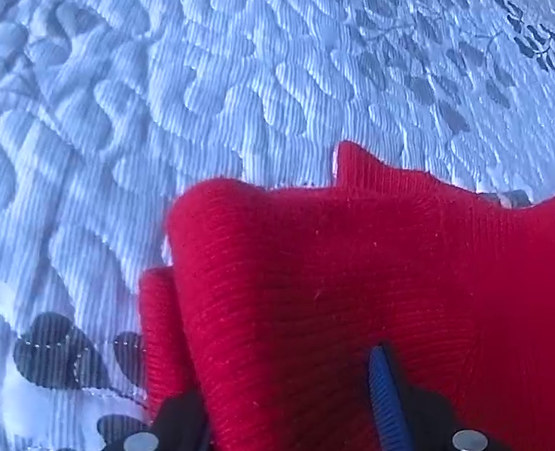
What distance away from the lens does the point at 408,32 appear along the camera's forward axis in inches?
10.87

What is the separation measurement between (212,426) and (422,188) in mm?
135

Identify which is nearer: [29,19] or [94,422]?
[94,422]

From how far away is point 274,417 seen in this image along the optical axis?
0.308ft

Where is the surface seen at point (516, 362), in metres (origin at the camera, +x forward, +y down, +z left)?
(0.156, 0.053, -0.092)

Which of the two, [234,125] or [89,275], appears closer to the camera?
[89,275]

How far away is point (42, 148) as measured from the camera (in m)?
0.14

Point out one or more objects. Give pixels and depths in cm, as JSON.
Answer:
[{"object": "red rib-knit garment", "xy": [424, 296], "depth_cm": 14.9}]

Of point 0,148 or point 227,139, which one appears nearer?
point 0,148

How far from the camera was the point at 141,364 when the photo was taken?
0.12 metres

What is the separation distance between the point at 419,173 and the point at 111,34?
146mm

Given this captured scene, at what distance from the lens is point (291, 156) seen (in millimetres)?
187

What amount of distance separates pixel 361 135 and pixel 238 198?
0.341 feet

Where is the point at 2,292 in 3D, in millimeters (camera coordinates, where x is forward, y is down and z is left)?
(113, 18, 77)

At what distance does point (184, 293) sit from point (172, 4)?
147 mm

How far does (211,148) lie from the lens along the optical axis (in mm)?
171

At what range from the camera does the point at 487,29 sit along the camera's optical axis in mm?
340

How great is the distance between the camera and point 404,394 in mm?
94
